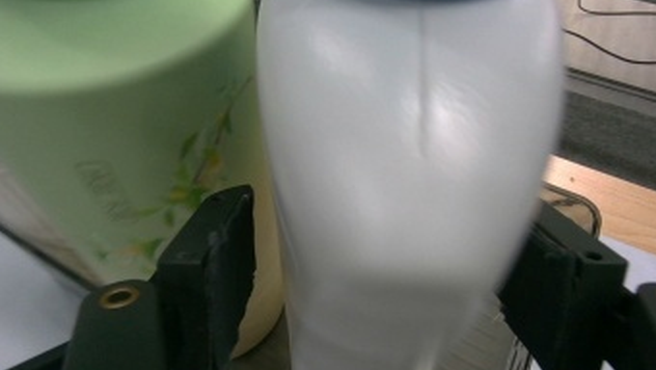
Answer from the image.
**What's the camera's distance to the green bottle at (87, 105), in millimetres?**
87

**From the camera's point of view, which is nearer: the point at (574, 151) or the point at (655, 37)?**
point at (574, 151)

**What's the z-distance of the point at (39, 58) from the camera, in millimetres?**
85

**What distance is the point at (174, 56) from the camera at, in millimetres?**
91

